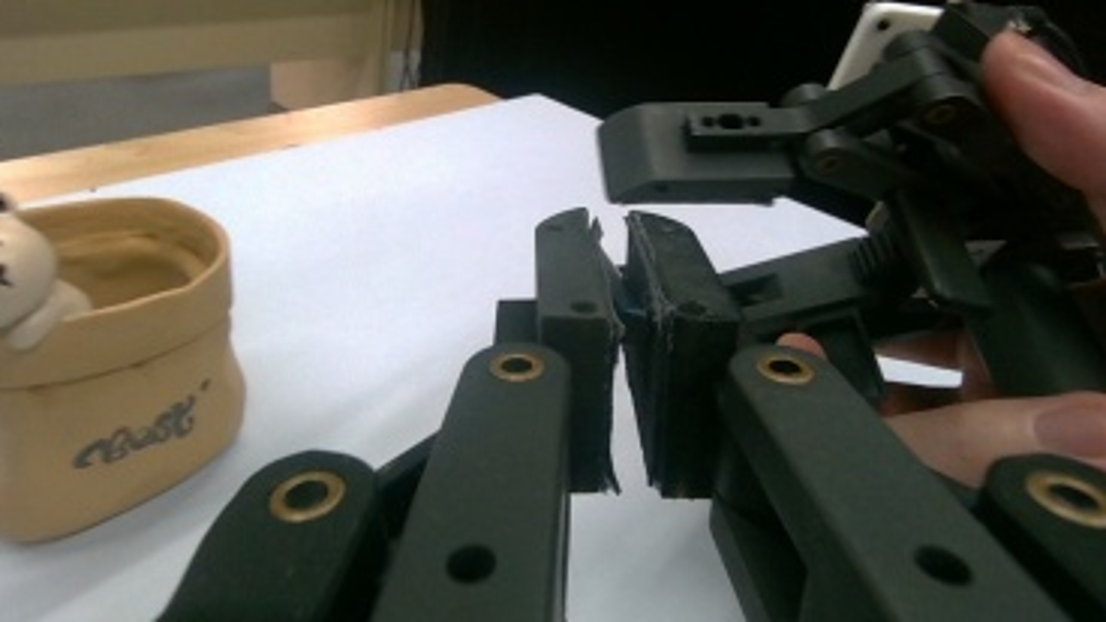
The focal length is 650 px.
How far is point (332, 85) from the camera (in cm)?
201.4
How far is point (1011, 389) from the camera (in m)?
0.157
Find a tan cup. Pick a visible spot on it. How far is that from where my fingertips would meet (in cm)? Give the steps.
Where the fingertips would meet: at (601, 273), depth ≈ 11.2 cm
Tan cup: at (82, 419), depth ≈ 17.5 cm
Ahead = object depth - fingertip depth = 17.5 - 11.2 = 6.3 cm
Right of the fingertips ≈ -13.4 cm
Down from the fingertips ≈ 4.1 cm
Distance = √(ahead² + right² + down²) = √(6.3² + (-13.4)² + 4.1²) = 15.4 cm
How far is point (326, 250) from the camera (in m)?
0.348
